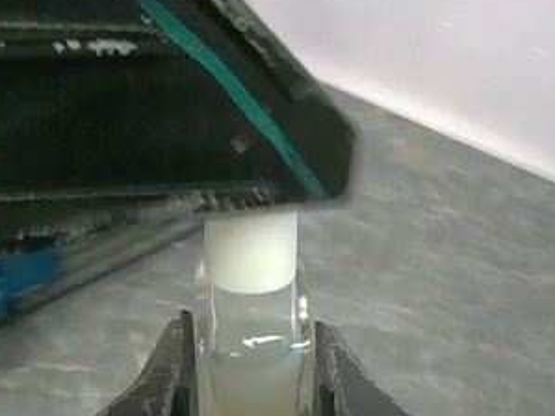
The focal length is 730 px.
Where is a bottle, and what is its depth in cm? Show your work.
Location: (257, 350)
Endpoints: (197, 349), (312, 344)
Size in the image = √((312 - 197)² + (349 - 344)²) = 115 px
Actual size ≈ 2.0 cm
Distance from the camera = focal length · actual size / size in the image = 730 · 2.0 / 115 = 12.7 cm
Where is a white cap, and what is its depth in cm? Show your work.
Location: (251, 249)
Endpoints: (205, 251), (296, 251)
Size in the image = 296 - 205 = 91 px
Actual size ≈ 1.6 cm
Distance from the camera = focal length · actual size / size in the image = 730 · 1.6 / 91 = 12.8 cm
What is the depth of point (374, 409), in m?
0.096
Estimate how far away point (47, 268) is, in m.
0.580
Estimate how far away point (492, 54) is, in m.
0.697
